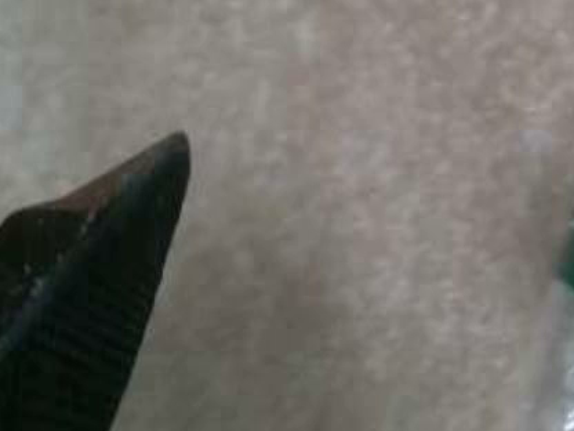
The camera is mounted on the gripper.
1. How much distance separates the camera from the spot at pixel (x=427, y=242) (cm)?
About 26.8 cm
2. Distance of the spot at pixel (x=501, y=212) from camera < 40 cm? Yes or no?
Yes
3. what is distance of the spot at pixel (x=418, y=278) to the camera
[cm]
About 26.7 cm
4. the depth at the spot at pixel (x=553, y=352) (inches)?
About 8.7 in
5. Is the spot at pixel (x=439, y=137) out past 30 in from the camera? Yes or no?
No
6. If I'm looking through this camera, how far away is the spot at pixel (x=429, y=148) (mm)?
About 272 mm
